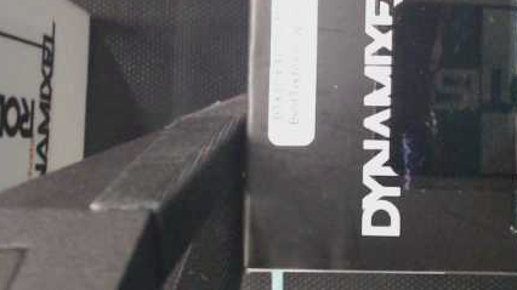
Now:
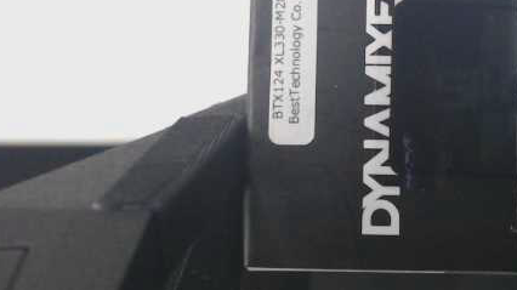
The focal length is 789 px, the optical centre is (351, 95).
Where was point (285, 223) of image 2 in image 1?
moved
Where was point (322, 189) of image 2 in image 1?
moved
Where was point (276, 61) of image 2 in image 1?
moved
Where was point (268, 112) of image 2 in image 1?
moved
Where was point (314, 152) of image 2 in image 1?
moved
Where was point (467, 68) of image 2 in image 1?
moved
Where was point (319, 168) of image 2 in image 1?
moved
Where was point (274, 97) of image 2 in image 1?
moved
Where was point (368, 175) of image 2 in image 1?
moved
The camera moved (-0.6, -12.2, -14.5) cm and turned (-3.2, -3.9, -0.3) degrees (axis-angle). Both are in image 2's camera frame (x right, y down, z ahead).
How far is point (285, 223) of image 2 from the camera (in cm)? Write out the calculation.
Same point in image 1: it moved, so can't triangulate
Depth ~ 13.4 cm
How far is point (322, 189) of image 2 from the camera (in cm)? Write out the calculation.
Same point in image 1: it moved, so can't triangulate
Depth ~ 13.4 cm
